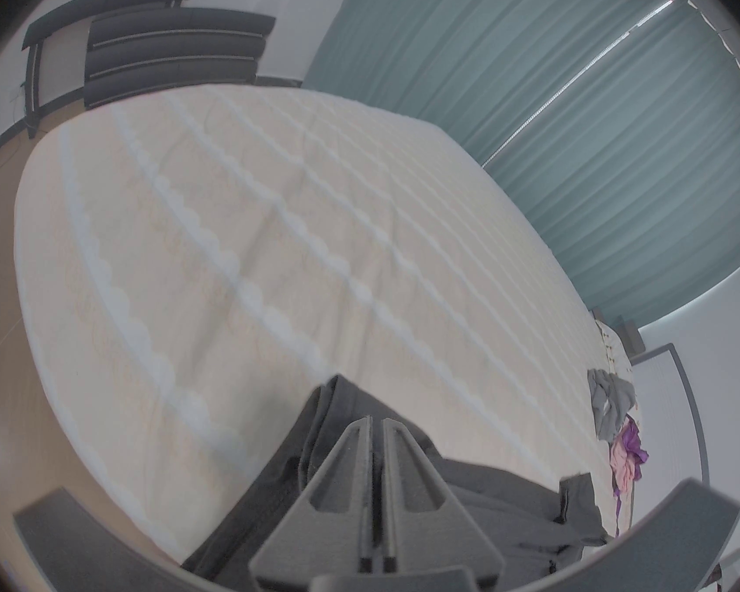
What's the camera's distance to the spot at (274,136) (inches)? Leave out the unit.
10.4

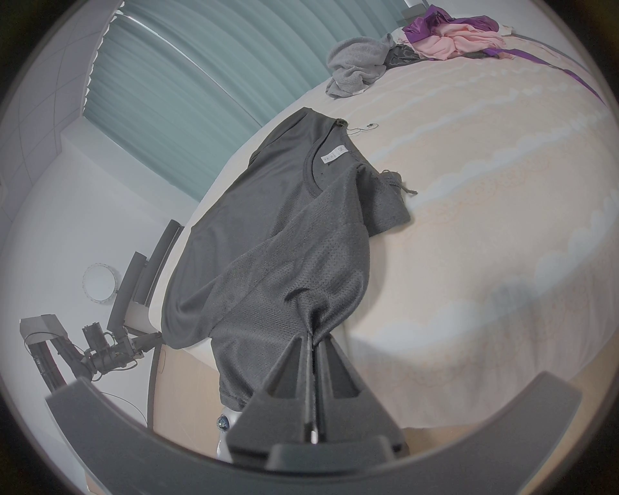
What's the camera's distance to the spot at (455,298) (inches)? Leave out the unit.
2.4

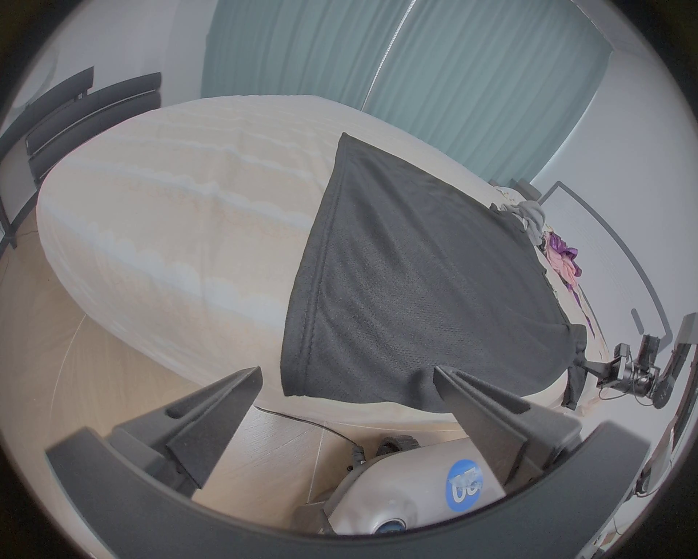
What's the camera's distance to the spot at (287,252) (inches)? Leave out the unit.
4.8

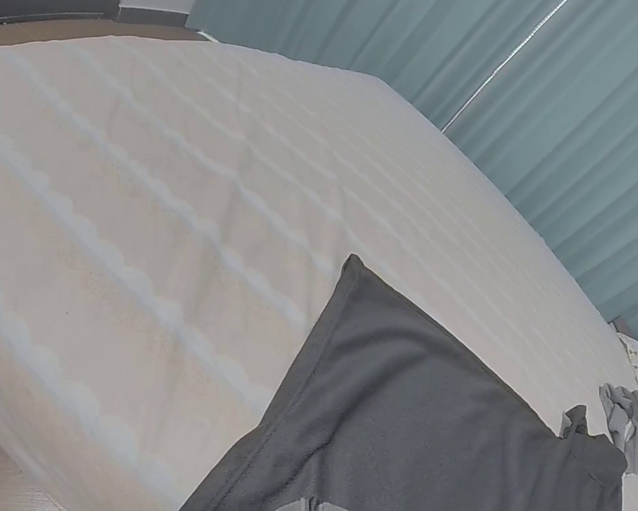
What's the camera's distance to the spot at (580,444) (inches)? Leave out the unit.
15.3

